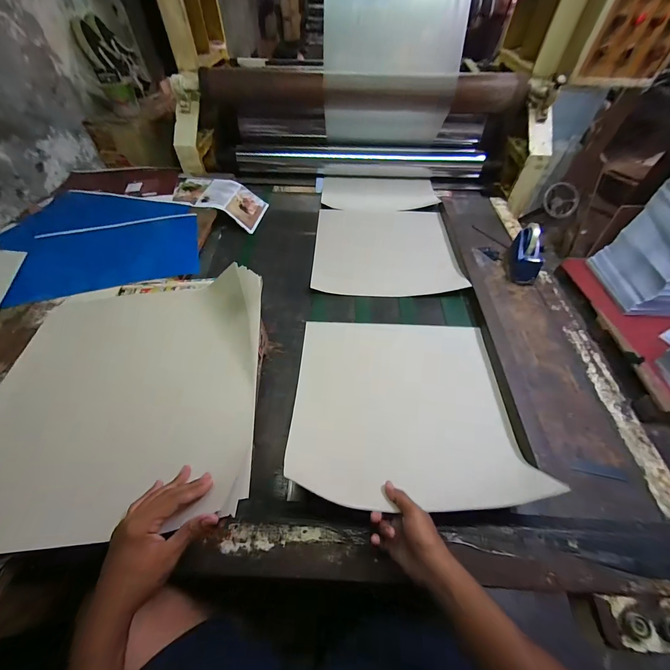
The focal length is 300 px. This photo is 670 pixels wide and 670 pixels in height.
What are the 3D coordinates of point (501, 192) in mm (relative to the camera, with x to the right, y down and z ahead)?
(693, -592, 1255)

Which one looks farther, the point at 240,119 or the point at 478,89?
the point at 240,119

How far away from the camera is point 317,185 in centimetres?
127.4

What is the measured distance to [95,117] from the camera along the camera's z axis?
1.226m

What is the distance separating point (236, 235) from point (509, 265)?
34.76 inches

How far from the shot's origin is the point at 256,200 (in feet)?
3.660

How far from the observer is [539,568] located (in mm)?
475

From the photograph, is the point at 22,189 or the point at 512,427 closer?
the point at 512,427

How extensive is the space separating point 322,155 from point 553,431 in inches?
49.46

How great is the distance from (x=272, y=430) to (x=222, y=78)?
3.966 feet

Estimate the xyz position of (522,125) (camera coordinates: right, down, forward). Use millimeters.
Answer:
(703, -786, 1134)

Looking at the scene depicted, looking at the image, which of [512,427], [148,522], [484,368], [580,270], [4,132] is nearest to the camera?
[148,522]

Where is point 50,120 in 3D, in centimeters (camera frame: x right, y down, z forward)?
(-98.9, -74.6, 105.1)

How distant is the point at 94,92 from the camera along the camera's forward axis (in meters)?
1.205

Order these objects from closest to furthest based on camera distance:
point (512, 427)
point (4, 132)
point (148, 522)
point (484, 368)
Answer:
point (148, 522) < point (512, 427) < point (484, 368) < point (4, 132)

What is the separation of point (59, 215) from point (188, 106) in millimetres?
561

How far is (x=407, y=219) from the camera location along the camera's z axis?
1.145 meters

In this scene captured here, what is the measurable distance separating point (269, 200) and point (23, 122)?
2.588 feet

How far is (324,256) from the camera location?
95.9 cm

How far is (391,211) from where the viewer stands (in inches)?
47.08

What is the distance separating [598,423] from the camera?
629 mm

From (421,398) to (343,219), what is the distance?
705mm

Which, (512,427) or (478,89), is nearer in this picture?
(512,427)
